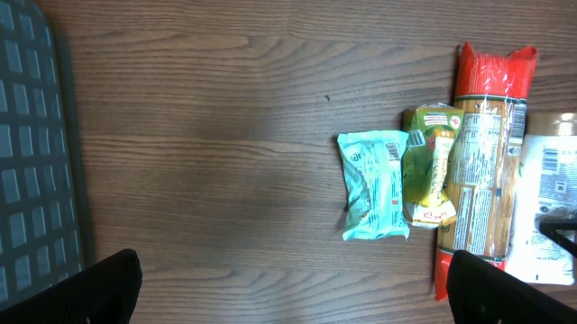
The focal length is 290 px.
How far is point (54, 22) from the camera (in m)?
0.34
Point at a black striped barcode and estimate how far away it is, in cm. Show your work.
Position in the image: (519, 111)
Edges: (517, 137), (520, 105)
Apparent span = sqrt((520 - 517)^2 + (137 - 105)^2) = 32 px
Actual span: about 3.6 cm
Depth = focal length * actual span / apparent span = 290 * 3.6 / 32 = 32.6 cm
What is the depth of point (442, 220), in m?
0.32
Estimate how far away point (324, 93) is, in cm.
35.2
